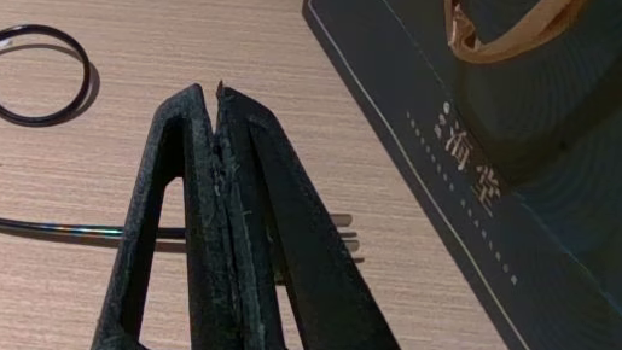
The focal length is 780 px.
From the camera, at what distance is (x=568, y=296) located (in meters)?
0.28

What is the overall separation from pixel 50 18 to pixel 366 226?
0.21m

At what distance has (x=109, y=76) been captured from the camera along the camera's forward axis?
1.251ft

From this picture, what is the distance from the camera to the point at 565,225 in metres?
0.27

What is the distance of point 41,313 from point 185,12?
0.689 ft

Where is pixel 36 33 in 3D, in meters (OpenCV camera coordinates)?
(-0.138, -0.072, 0.375)

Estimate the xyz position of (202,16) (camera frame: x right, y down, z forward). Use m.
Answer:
(-0.061, -0.089, 0.431)

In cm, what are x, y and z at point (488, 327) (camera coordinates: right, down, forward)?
(6.5, 5.8, 31.8)

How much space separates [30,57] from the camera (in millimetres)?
383

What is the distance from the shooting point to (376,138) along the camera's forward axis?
1.253ft

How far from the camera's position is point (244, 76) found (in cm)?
39.8

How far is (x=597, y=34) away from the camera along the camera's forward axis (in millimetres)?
238

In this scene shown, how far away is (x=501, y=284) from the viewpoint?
310mm

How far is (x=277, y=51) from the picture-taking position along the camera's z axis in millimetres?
417
